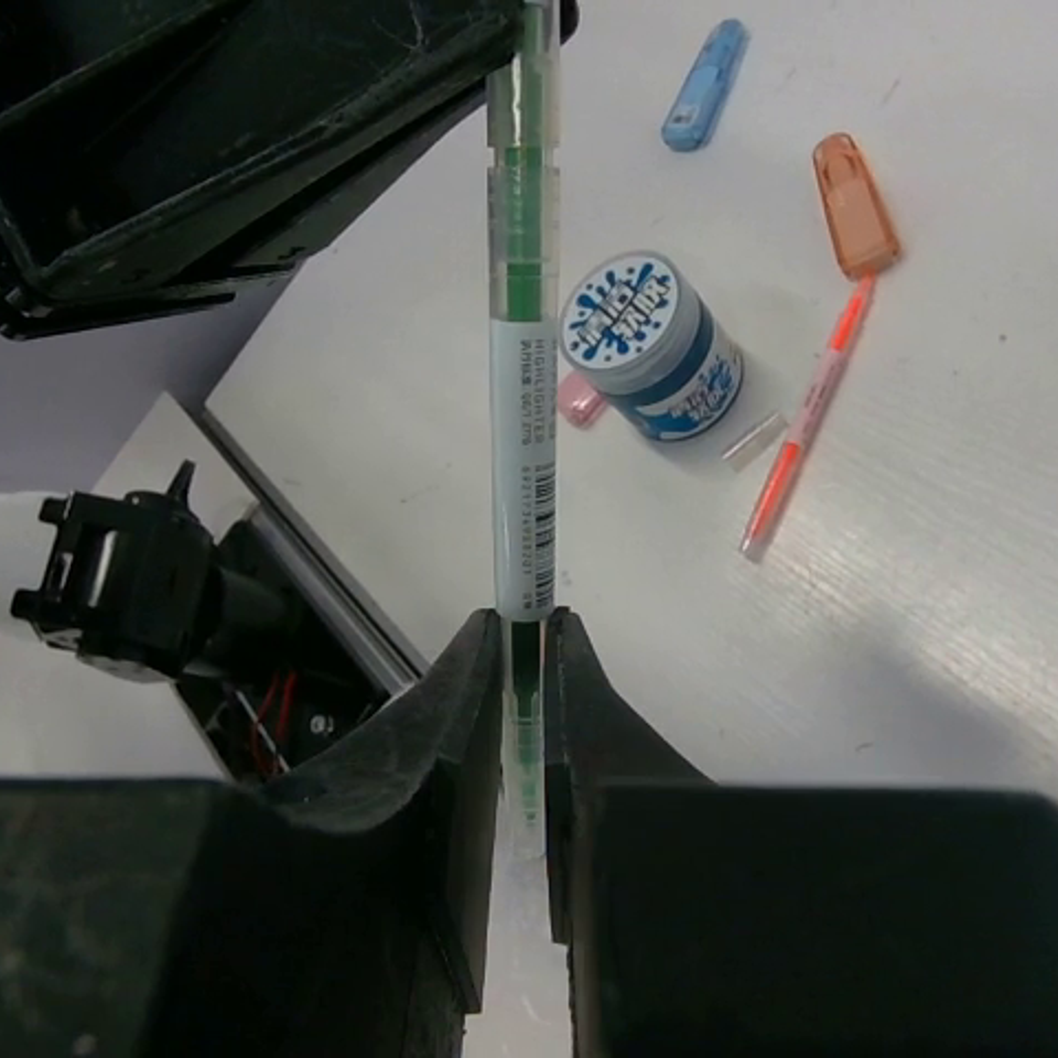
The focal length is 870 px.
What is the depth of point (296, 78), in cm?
11.6
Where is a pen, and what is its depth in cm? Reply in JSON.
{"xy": [776, 490], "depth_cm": 38.6}
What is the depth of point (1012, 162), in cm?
38.4
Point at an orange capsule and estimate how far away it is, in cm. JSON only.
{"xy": [860, 225], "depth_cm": 40.1}
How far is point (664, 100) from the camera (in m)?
0.520
